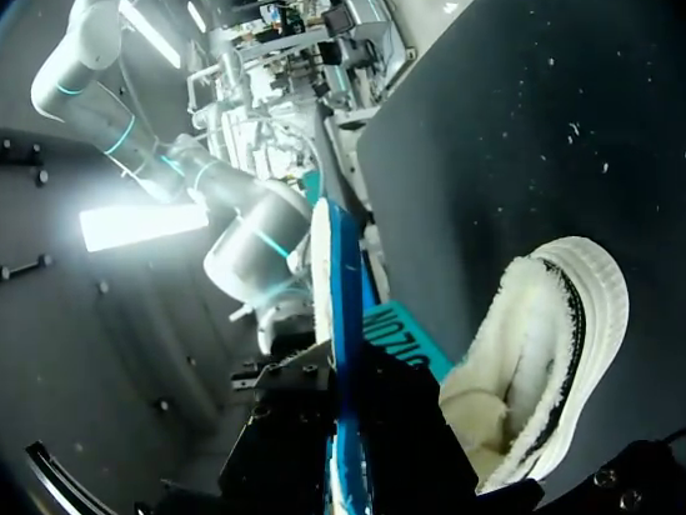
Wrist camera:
Of pixel 290,41 and pixel 304,64, which has the smaller depth?
pixel 290,41
Which object, pixel 544,164 or pixel 289,258, has more distance to the camera?
pixel 289,258
From pixel 544,164, how far is pixel 375,80, in centimeters? A rough figure will do.
224
How far does pixel 505,434 lie from the point of view of this shot, in centimeters? A rough figure will do.
11
What's the depth to pixel 375,80, in centimeters? A rough figure will do.
184
